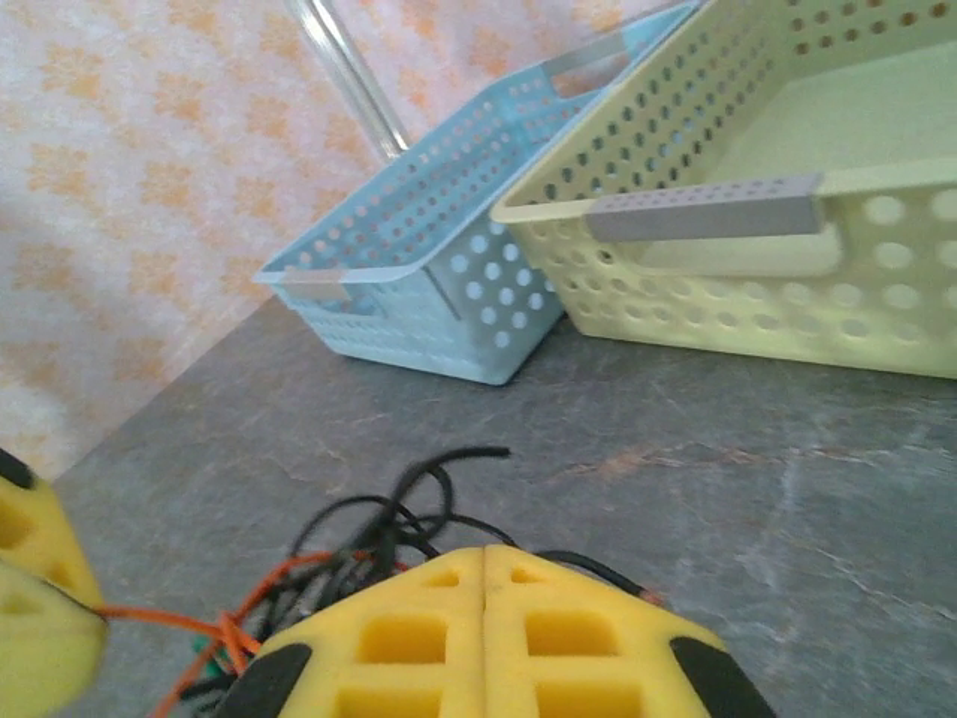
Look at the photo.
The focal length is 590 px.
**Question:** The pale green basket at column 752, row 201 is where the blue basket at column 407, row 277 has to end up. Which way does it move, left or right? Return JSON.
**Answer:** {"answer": "right"}

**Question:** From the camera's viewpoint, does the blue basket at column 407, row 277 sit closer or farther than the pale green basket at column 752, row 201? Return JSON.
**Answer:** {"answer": "farther"}

